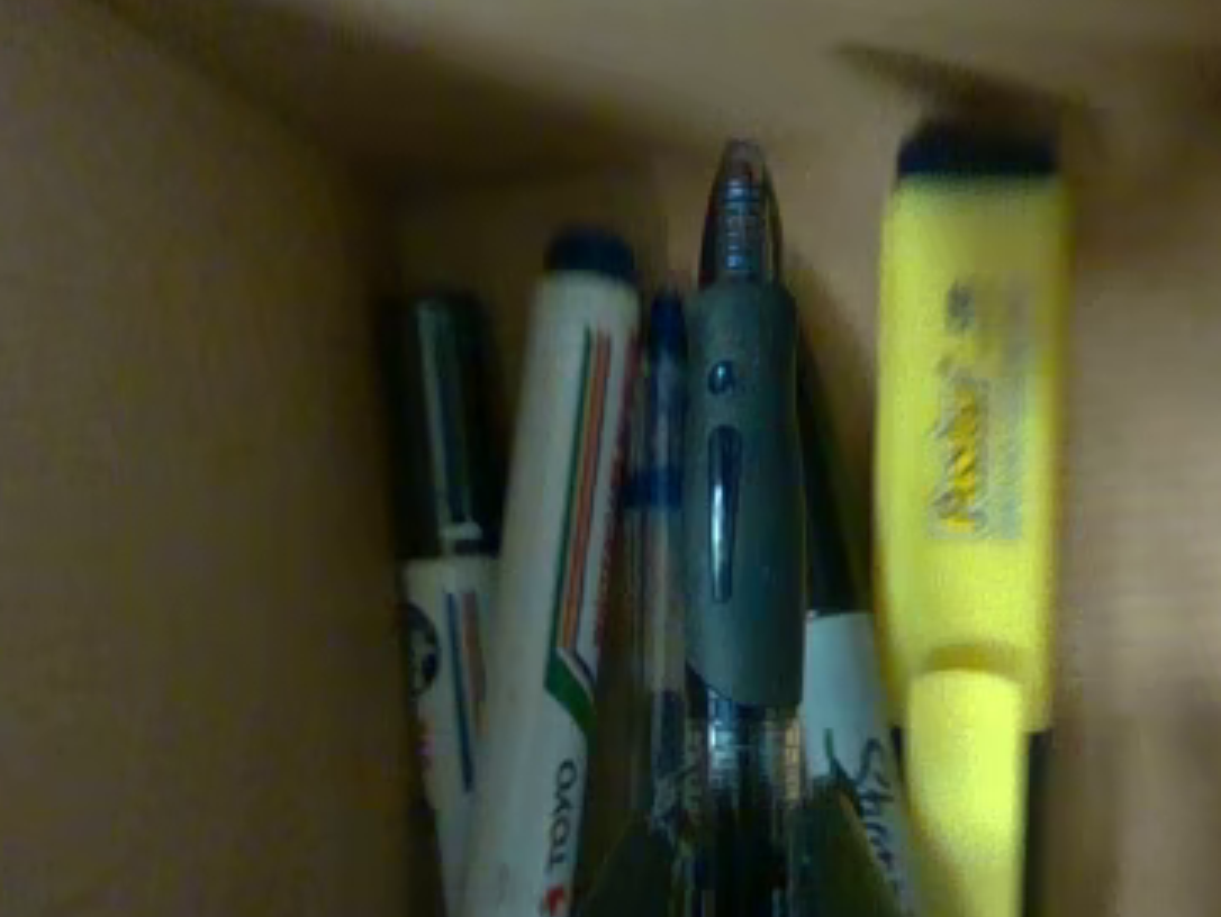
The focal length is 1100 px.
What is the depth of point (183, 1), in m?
0.104
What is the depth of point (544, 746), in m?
0.147
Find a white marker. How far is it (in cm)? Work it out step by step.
Location: (581, 332)
Edge pixels: (489, 636), (599, 649)
Span in the image = sqrt((599 - 489)^2 + (649 - 636)^2) = 111 px
Actual span: about 1.5 cm
Depth = focal length * actual span / span in the image = 1100 * 1.5 / 111 = 14.9 cm
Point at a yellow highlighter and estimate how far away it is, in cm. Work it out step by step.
Location: (973, 254)
Edge pixels: (877, 548), (1053, 554)
Span in the image = sqrt((1053 - 877)^2 + (554 - 548)^2) = 176 px
Actual span: about 2.5 cm
Depth = focal length * actual span / span in the image = 1100 * 2.5 / 176 = 15.6 cm
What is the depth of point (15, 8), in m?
0.093
